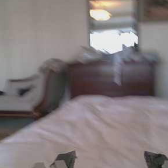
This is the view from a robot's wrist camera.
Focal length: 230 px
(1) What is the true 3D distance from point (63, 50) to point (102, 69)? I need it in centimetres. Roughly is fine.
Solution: 89 centimetres
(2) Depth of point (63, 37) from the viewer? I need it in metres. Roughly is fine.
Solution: 3.62 metres
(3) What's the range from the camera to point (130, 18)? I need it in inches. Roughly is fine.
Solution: 130 inches
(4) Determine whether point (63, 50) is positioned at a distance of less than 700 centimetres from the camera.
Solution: yes
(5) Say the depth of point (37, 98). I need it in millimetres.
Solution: 3036 millimetres
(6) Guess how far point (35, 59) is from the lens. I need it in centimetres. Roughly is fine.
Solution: 378 centimetres
